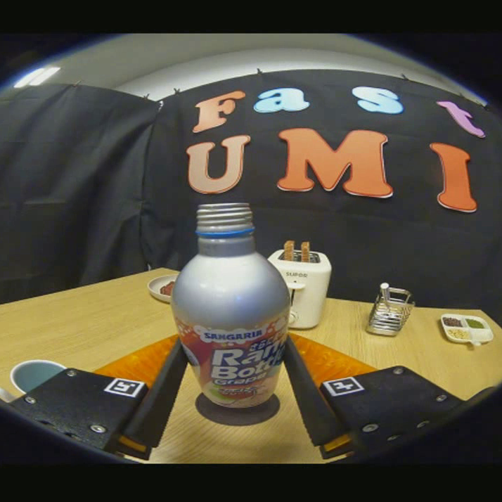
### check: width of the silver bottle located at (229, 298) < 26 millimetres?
no

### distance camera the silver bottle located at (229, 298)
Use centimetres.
That's 10.0 centimetres.

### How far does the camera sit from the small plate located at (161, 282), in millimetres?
Its depth is about 717 millimetres.

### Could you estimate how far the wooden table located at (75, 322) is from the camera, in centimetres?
Estimated at 41.6 centimetres.

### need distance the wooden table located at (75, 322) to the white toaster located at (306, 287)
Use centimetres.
Close to 51.0 centimetres.

